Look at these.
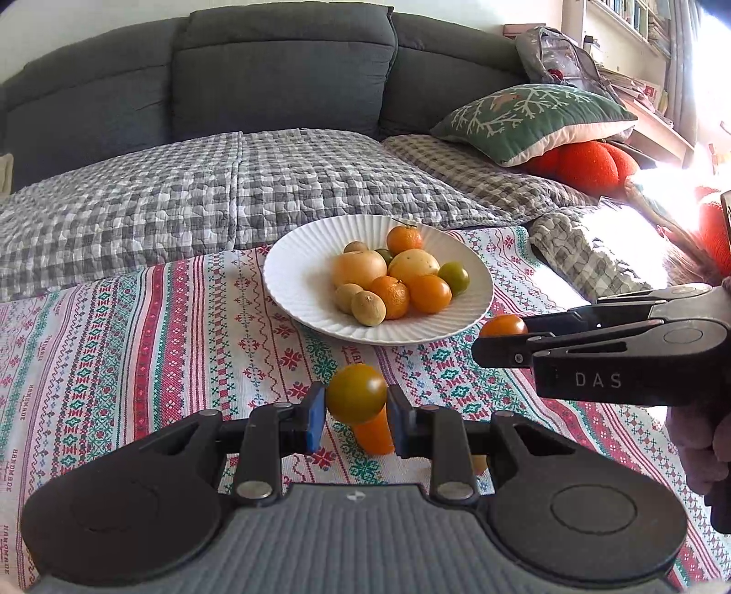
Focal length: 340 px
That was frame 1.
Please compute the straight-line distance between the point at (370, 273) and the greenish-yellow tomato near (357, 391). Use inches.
distance from the point at (370, 273) to the greenish-yellow tomato near (357, 391) is roughly 6.7 inches
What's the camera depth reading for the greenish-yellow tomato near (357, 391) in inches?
Relative to the camera, the greenish-yellow tomato near (357, 391) sits at a depth of 5.7 inches.
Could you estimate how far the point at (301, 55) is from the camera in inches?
Relative to the camera, the point at (301, 55) sits at a depth of 26.5 inches.
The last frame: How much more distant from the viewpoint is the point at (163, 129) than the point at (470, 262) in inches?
Relative to the camera, the point at (163, 129) is deeper than the point at (470, 262) by 13.9 inches.
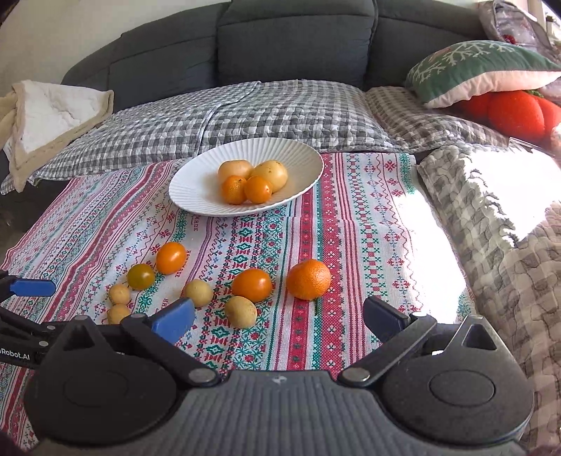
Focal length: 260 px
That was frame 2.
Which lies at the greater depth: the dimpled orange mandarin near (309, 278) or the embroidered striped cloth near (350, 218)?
Checking the dimpled orange mandarin near (309, 278) against the embroidered striped cloth near (350, 218), the farther from the camera turns out to be the embroidered striped cloth.
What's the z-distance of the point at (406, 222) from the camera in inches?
Relative to the camera, the point at (406, 222) sits at a depth of 11.1 inches.
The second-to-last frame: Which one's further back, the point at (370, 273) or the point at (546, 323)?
Ranking the point at (370, 273) and the point at (546, 323) by depth, the farther comes out as the point at (370, 273).
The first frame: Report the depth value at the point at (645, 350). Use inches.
From where the picture was taken, the point at (645, 350) is about 3.4 inches away.
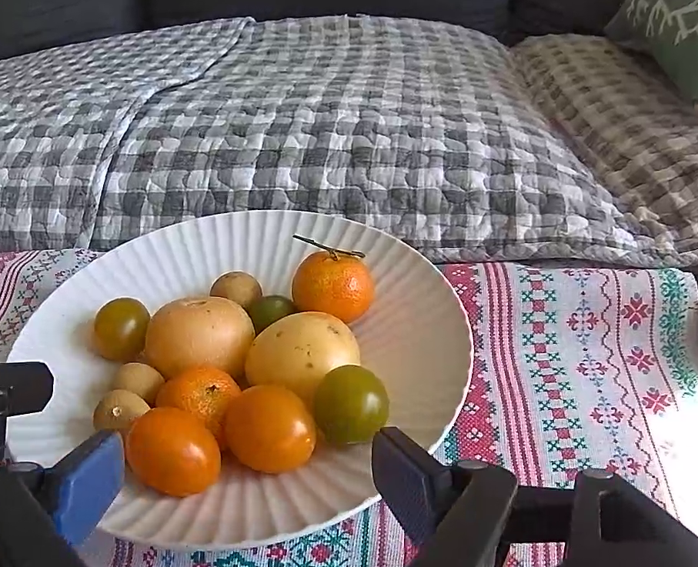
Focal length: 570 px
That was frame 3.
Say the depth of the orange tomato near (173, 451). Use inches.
The depth of the orange tomato near (173, 451) is 7.4 inches.
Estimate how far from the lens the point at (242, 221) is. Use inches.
Measured from the camera, the point at (242, 221) is 12.9 inches away.
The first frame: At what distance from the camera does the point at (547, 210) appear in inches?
The point at (547, 210) sits 17.5 inches from the camera.
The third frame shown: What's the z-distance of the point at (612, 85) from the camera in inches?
The estimated depth of the point at (612, 85) from the camera is 20.3 inches.
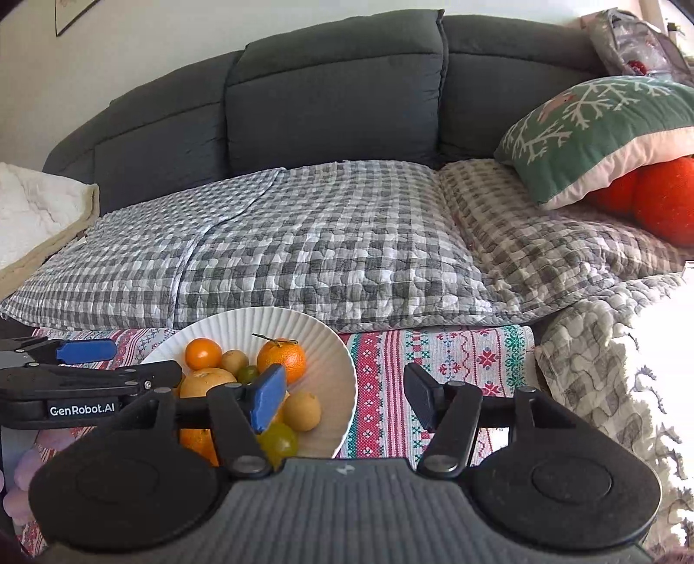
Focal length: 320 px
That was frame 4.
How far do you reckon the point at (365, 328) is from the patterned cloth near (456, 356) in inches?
A string stretched from the point at (365, 328) to the patterned cloth near (456, 356) would measure 3.5 inches.
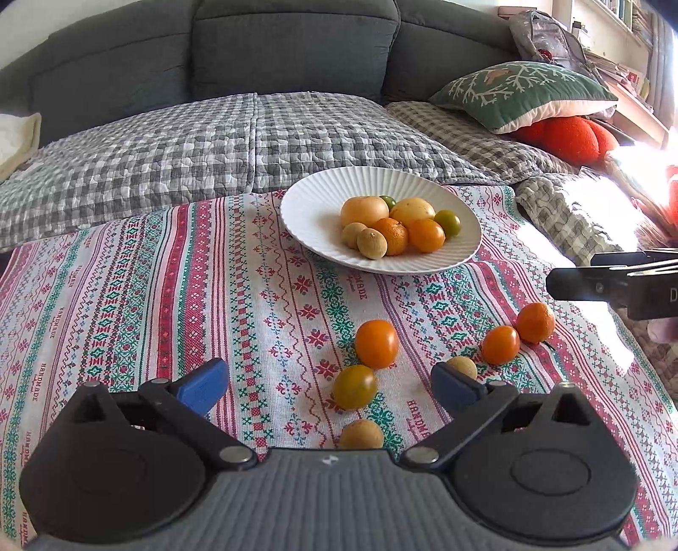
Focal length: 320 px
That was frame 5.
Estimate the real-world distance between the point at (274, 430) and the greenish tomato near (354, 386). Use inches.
The greenish tomato near (354, 386) lies at a distance from the point at (274, 430) of about 2.3 inches.
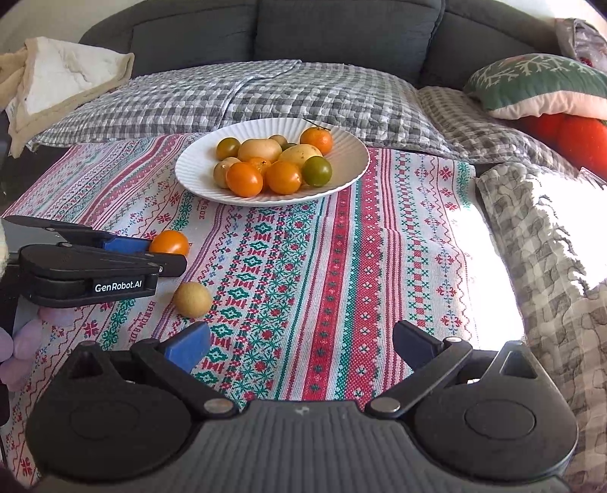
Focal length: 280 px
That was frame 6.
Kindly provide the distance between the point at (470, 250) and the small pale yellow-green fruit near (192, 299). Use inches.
The direct distance between the point at (470, 250) and the small pale yellow-green fruit near (192, 299) works out to 9.7 inches.
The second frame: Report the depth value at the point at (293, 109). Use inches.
Seen from the camera, the point at (293, 109) lies at a depth of 18.6 inches.
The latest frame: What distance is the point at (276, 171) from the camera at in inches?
From the lens, the point at (276, 171) is about 10.1 inches away.
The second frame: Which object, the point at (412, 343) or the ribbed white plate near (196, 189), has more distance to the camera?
Ranking the point at (412, 343) and the ribbed white plate near (196, 189) by depth, the farther comes out as the ribbed white plate near (196, 189).
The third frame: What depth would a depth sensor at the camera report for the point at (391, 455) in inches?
The depth of the point at (391, 455) is 4.6 inches.
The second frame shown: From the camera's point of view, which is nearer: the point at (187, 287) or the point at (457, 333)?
Comparing the point at (187, 287) and the point at (457, 333), the smaller distance from the camera belongs to the point at (457, 333).
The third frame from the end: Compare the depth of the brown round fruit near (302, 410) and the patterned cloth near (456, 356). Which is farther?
Comparing how far the brown round fruit near (302, 410) and the patterned cloth near (456, 356) are from the camera, the farther is the patterned cloth.
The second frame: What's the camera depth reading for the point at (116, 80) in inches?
The z-distance from the camera to the point at (116, 80) is 34.6 inches.
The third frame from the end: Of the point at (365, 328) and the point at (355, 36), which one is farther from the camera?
Comparing how far the point at (355, 36) and the point at (365, 328) are from the camera, the farther is the point at (355, 36).
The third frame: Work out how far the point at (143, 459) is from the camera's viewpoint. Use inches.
The z-distance from the camera to the point at (143, 459) is 7.5 inches.
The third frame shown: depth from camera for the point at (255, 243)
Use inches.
The point at (255, 243) is at a depth of 12.6 inches.
